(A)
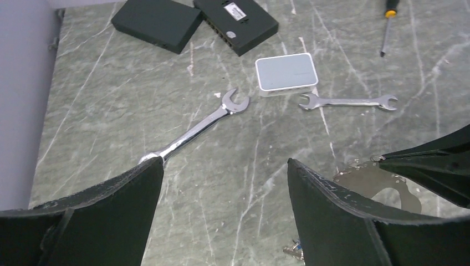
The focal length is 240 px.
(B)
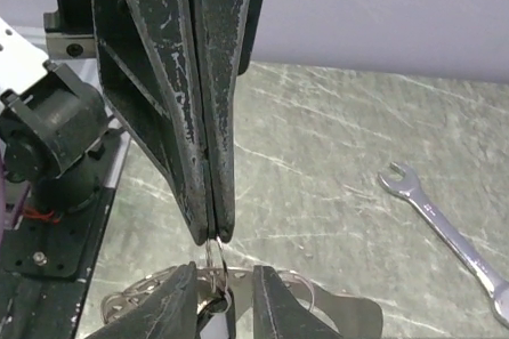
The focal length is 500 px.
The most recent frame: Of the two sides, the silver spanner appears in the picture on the right.
